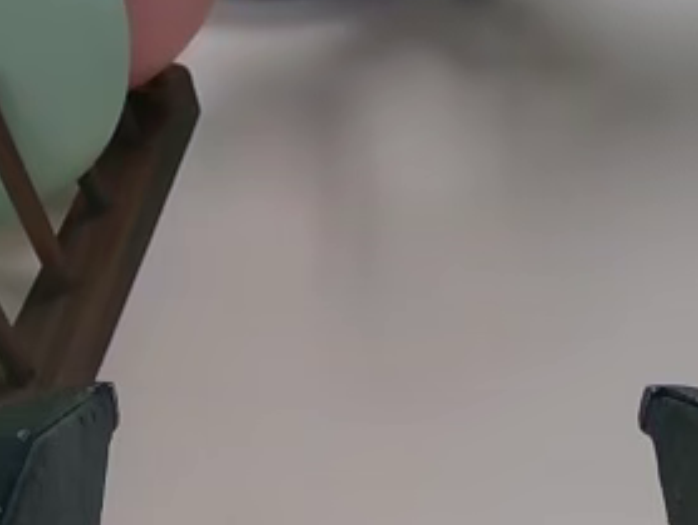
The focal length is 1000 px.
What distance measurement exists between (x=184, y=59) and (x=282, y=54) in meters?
0.041

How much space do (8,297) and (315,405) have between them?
0.115 meters

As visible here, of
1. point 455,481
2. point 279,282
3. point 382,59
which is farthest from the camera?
point 382,59

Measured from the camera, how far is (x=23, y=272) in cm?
32.7

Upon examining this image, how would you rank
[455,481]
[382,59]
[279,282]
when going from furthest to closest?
1. [382,59]
2. [279,282]
3. [455,481]

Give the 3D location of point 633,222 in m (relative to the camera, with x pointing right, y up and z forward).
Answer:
(0.088, 0.012, 0.311)

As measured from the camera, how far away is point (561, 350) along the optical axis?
277 mm

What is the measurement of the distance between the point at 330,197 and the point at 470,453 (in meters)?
0.114

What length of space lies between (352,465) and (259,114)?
0.163 m

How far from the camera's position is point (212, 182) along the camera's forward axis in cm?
34.9

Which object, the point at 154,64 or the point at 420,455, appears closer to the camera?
the point at 420,455

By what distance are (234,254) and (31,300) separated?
67 mm

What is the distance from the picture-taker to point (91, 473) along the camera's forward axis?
0.092m

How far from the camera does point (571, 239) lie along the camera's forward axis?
1.012ft

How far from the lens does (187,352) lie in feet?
0.962

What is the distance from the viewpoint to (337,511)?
0.248m

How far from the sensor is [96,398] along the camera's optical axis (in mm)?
97

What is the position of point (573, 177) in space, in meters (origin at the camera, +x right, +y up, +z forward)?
(0.073, 0.027, 0.330)

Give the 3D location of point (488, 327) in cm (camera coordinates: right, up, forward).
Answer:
(4.0, -1.9, 28.6)

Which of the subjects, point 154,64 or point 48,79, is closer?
point 48,79

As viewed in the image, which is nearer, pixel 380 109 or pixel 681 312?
pixel 681 312

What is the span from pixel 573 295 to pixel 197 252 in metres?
0.120

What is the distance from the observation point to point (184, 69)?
0.369m
